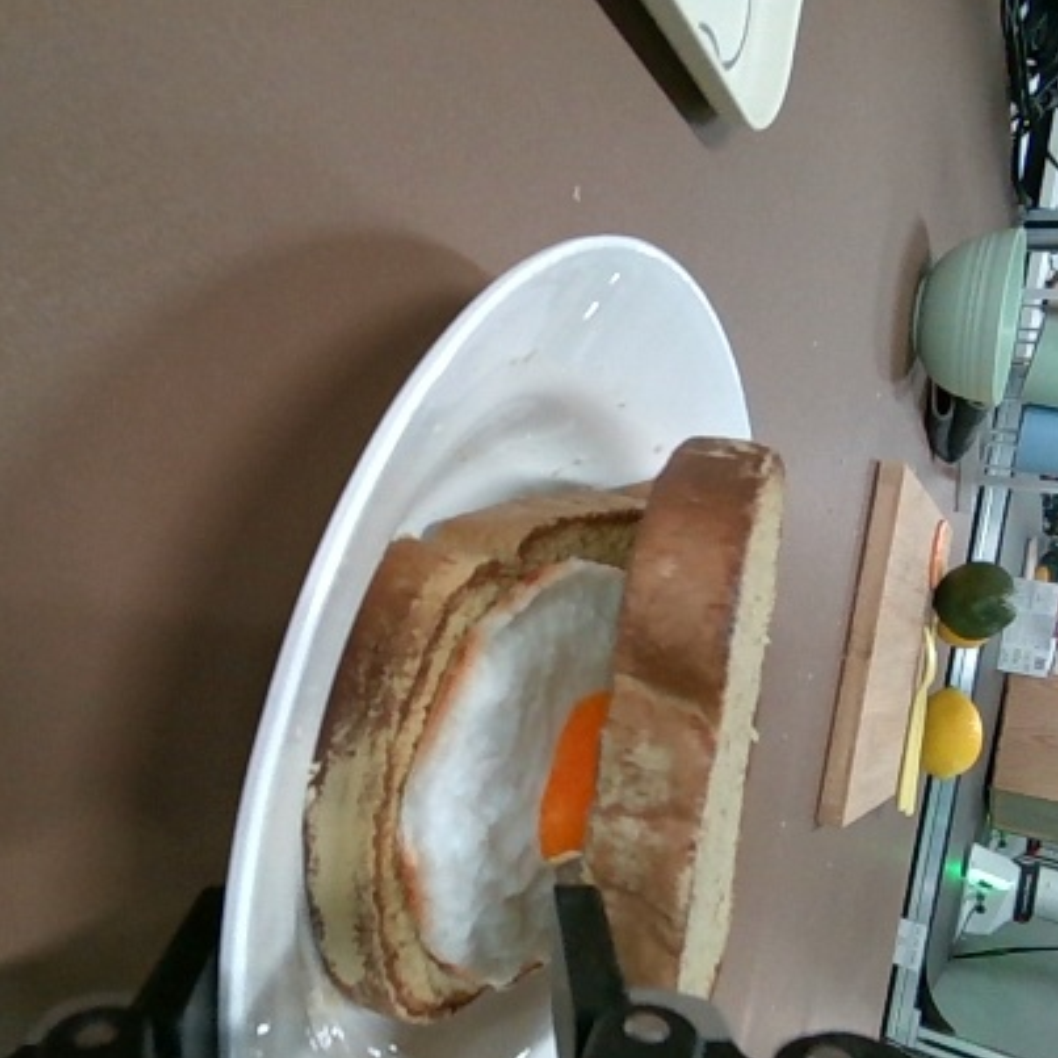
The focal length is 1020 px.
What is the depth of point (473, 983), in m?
0.176
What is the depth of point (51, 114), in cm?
12.7
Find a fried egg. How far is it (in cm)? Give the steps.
Location: (529, 673)
Opposite edges: (449, 964), (561, 562)
Size in pixels = √((561 − 449)² + (964 − 562)²) = 417 px
Real size ≈ 6.9 cm
Depth = focal length × real size ÷ size in pixels = 1020 × 6.9 ÷ 417 = 16.9 cm
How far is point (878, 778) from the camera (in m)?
0.723
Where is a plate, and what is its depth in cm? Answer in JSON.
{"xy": [589, 360], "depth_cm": 20.9}
